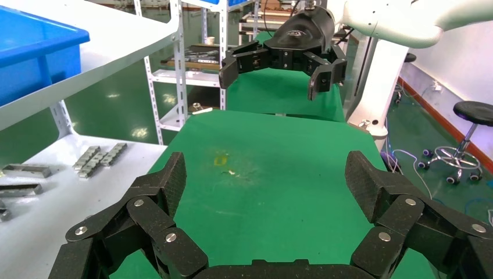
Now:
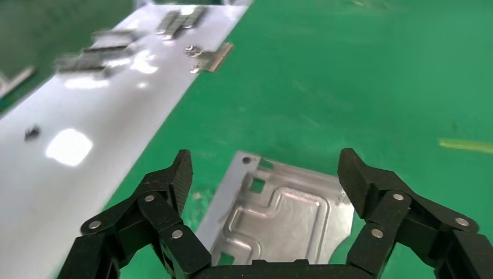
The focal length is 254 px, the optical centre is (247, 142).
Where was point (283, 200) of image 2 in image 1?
out of view
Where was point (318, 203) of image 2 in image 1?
out of view
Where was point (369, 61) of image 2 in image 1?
[236, 246]
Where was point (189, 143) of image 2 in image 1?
out of view
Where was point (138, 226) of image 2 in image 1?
on the gripper
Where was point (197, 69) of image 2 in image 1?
hidden
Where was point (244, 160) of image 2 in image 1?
out of view
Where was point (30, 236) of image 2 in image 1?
out of view
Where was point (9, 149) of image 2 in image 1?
out of view
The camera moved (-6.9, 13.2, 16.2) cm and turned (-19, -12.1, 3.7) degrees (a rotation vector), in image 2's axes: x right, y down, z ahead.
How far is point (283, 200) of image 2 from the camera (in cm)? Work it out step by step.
Same point in image 1: out of view, so can't triangulate
Depth by eye ≈ 22.4 cm
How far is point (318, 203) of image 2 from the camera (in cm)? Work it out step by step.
Same point in image 1: out of view, so can't triangulate
Depth by eye ≈ 21.8 cm
